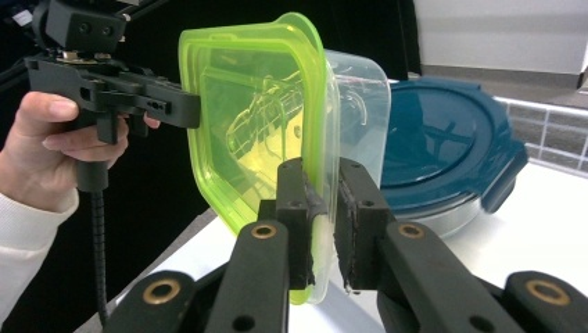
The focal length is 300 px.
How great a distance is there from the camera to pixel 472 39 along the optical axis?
141.4 centimetres

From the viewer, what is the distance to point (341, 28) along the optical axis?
1.394 meters

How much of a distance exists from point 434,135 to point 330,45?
131.8cm

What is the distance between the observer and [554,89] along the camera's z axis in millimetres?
1318

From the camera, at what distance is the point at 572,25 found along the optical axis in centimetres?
116.6

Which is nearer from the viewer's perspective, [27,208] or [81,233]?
[27,208]

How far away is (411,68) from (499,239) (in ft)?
4.690

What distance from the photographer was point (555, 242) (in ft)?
1.231

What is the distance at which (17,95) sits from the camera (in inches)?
33.56

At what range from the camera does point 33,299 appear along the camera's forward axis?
111.8 centimetres

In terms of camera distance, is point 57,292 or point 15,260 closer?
point 15,260

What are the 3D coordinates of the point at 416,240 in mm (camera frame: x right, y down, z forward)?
(27, 16, 65)

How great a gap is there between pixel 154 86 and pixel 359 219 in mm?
181

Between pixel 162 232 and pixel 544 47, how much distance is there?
1853mm

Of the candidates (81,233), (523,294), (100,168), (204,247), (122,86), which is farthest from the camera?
(81,233)

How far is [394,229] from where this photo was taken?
6.9cm

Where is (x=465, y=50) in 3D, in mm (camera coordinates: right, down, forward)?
(840, -565, 1465)

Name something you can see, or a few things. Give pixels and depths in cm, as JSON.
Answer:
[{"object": "dark blue lid", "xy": [437, 146], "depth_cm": 20.6}]
